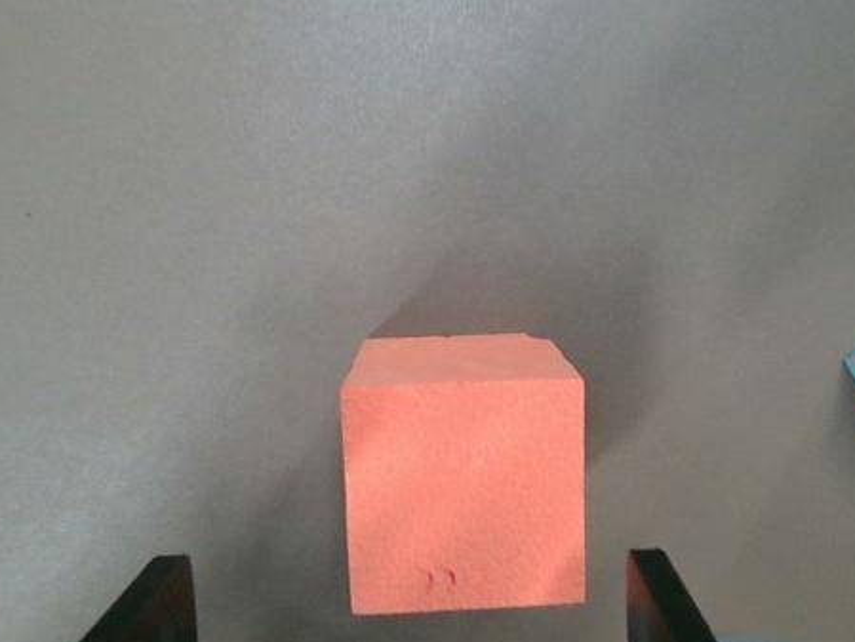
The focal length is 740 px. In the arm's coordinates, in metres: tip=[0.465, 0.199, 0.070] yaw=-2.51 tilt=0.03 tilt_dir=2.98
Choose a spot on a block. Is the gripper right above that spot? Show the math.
Block: pixel (463, 427)
Where the gripper would land: (415, 520)
Offset right in the image ≈ 0.013 m
Offset up in the image ≈ 0.024 m
Image right, in the arm's axes = (cos(yaw), sin(yaw)) = (cos(-2.51), sin(-2.51)) = (-0.807, -0.590)
Image up, in the arm's axes = (-sin(yaw), cos(yaw)) = (0.590, -0.807)
Move = offset right · image right + offset up · image up = 0.013 · (-0.807, -0.590) + 0.024 · (0.590, -0.807) = (0.004, -0.027) m
Goal = tip + move = (0.465, 0.199) + (0.004, -0.027) = (0.469, 0.172) m
Length of the move = √(0.004² + (-0.027)²) = 0.027 m
Lined up (within 0.02 m)? 0.027 ≥ 0.02, so no
